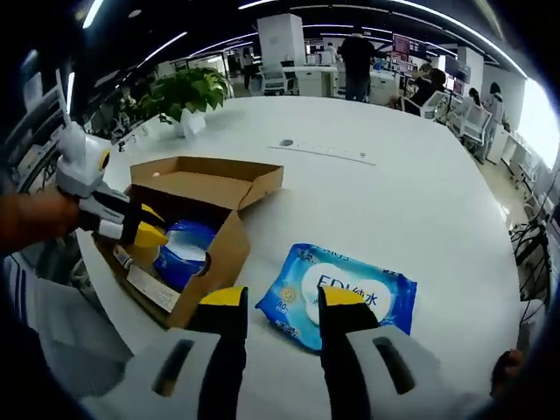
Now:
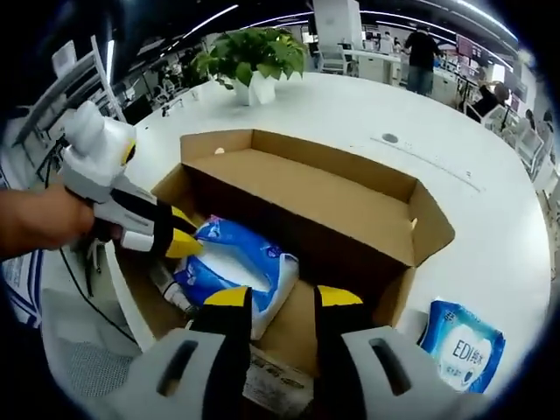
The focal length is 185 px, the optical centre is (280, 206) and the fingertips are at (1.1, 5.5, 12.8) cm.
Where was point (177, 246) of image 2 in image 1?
[141, 234]
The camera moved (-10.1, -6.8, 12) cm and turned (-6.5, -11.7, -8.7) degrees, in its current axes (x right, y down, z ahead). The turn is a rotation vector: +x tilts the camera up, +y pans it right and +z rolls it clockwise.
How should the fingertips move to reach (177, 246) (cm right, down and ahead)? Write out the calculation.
In image 1: (141, 234)
Lens distortion: too large to triangulate
Depth by eye ≈ 16.5 cm
Right of the camera ≈ -10.6 cm
Down from the camera ≈ 4.0 cm
Offset = (right, down, depth) − fingertips = (-10.6, 4.0, 16.5) − (1.1, 5.5, 12.8) = (-11.7, -1.5, 3.7) cm
Would closing now pinch that exact spot? no
